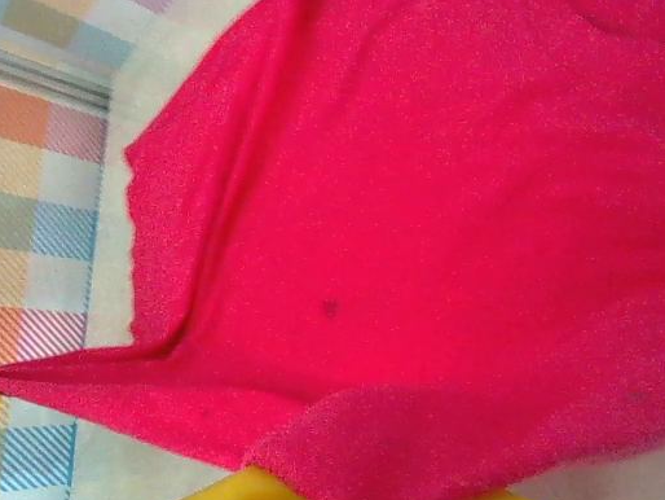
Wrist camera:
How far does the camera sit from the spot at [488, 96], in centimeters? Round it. about 27 cm
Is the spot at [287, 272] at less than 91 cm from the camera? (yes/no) yes
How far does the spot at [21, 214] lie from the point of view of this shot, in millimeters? about 799 mm
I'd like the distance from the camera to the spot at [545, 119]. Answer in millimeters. about 241 mm
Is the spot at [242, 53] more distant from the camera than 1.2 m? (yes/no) no
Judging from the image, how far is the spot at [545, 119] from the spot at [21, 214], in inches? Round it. about 32 in
